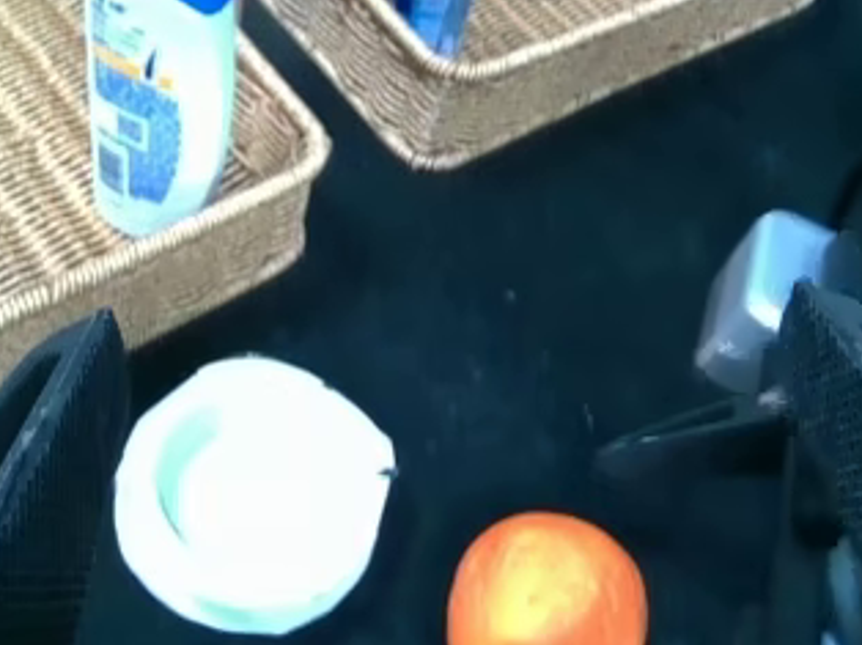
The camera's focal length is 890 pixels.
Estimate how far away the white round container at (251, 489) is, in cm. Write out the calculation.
True span ≈ 10.4 cm
Edges: (206, 626), (293, 366)
Span in the image = √((293 - 206)² + (626 - 366)²) = 274 px
Depth = focal length · true span / span in the image = 890 · 10.4 / 274 = 33.8 cm
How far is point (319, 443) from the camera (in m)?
0.350
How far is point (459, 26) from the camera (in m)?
0.492
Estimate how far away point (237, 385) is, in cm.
35.1
